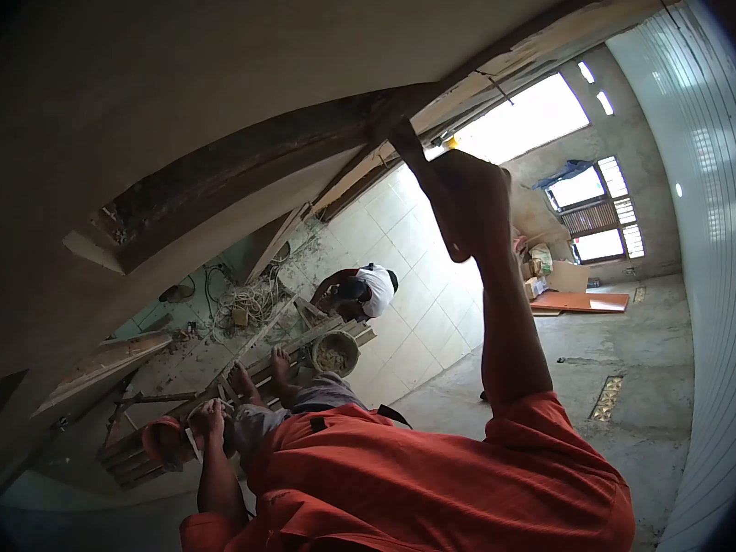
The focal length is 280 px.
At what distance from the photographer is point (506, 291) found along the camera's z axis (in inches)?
10.93

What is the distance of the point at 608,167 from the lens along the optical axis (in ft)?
6.919

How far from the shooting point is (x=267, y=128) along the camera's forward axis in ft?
0.863

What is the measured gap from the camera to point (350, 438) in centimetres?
33.6

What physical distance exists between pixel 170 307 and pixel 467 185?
236.8 centimetres

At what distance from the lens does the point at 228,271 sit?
6.642 ft

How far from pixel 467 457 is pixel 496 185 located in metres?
0.271

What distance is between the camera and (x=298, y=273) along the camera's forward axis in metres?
2.412

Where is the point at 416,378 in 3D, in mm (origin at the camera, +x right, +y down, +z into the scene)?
(521, 1089, 2842)

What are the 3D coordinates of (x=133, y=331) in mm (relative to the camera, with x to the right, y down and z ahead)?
(-1811, 421, 1606)

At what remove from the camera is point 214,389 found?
1067 millimetres

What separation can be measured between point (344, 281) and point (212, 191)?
1.905 metres

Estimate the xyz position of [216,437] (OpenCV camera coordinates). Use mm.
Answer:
(-340, 366, 495)

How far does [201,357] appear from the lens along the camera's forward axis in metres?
1.900

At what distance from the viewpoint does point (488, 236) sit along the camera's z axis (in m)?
0.262
